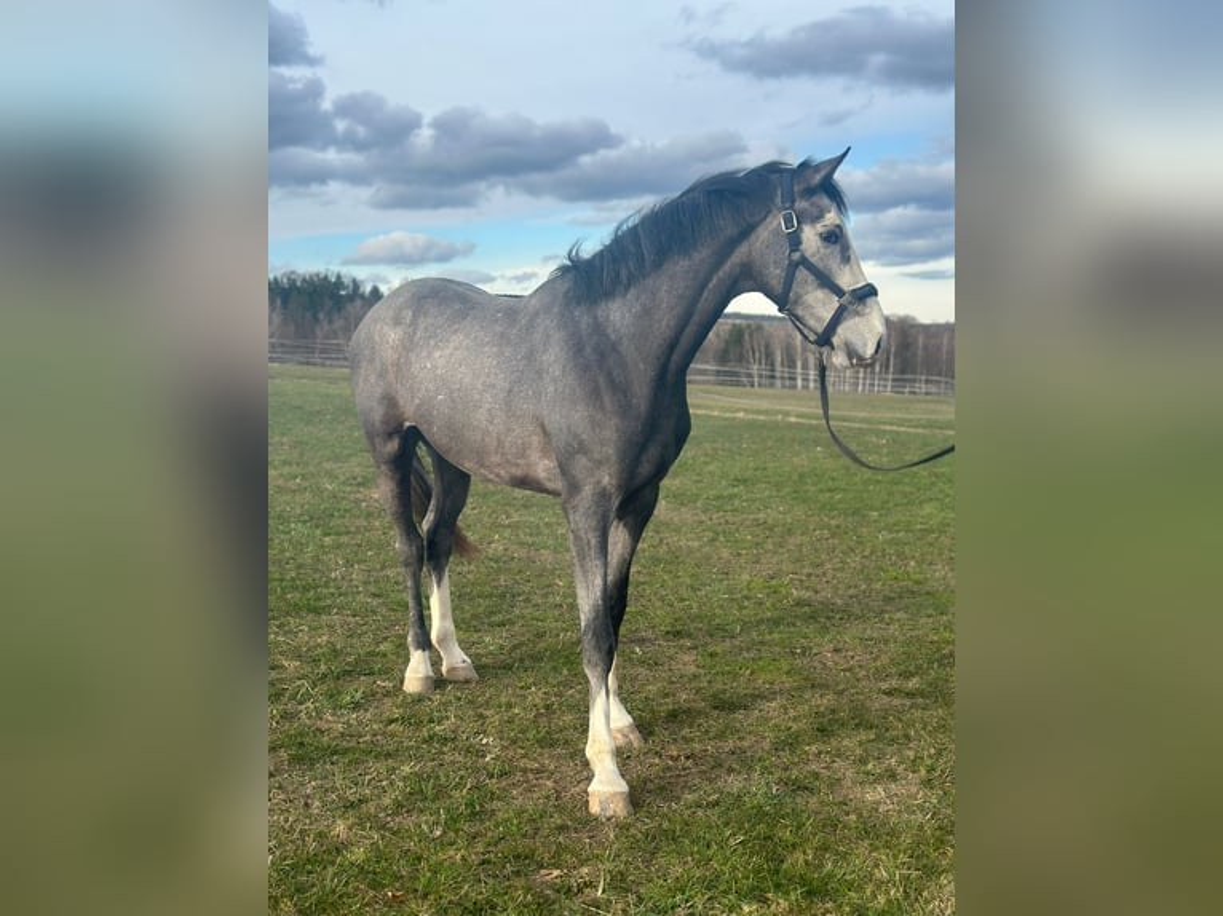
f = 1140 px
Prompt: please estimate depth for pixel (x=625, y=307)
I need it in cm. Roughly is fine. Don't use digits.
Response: three hundred seventy-two centimetres

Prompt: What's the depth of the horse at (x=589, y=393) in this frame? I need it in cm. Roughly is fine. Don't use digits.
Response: three hundred sixty-seven centimetres

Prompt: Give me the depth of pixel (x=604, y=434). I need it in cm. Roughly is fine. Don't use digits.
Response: three hundred sixty-five centimetres

